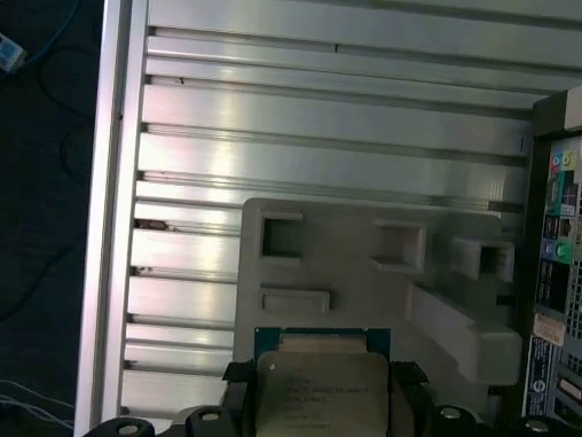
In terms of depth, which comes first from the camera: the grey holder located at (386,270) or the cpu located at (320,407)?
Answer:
The cpu.
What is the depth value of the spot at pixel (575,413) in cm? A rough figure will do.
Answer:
Approximately 33 cm.
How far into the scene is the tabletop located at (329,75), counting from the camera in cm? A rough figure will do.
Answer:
Approximately 37 cm.
